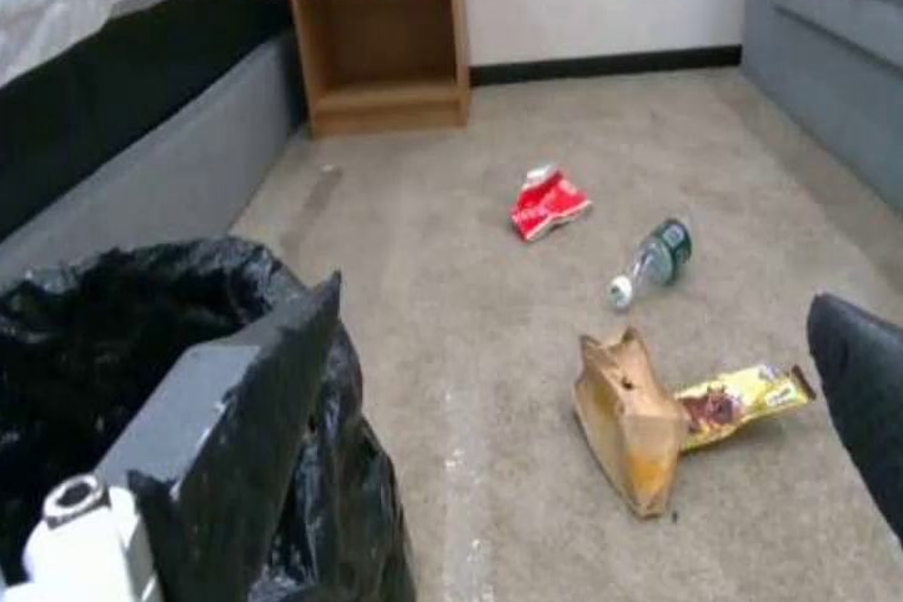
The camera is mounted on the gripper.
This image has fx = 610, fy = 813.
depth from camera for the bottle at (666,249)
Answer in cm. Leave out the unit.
91.7

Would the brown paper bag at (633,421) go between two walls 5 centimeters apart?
nope

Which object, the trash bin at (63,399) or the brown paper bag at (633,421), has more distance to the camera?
brown paper bag

